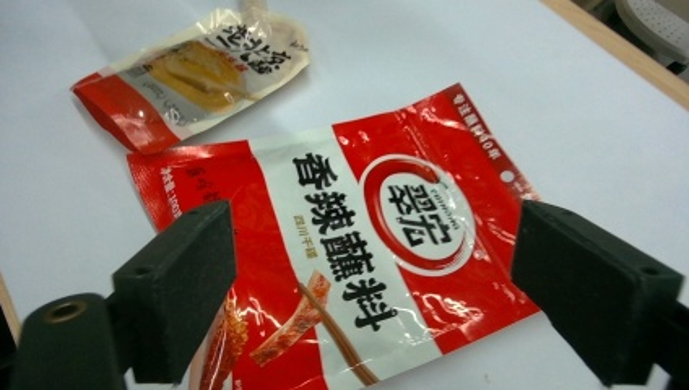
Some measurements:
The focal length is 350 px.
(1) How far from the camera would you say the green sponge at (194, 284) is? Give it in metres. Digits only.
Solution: No green sponge in view
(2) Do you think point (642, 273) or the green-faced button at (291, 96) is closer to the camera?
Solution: Not found
